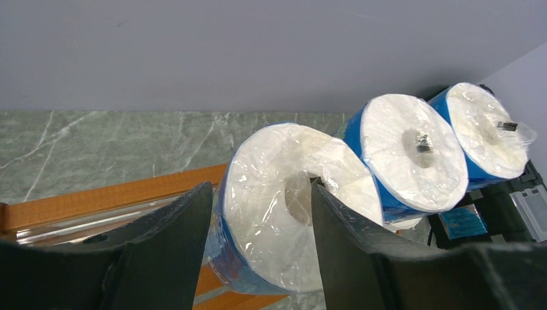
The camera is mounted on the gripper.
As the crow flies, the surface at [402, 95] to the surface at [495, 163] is 11 cm.
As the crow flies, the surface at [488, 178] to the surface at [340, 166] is 18 cm.
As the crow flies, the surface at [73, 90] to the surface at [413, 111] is 53 cm.
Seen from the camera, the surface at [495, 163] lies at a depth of 26 cm.
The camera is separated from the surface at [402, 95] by 25 cm.
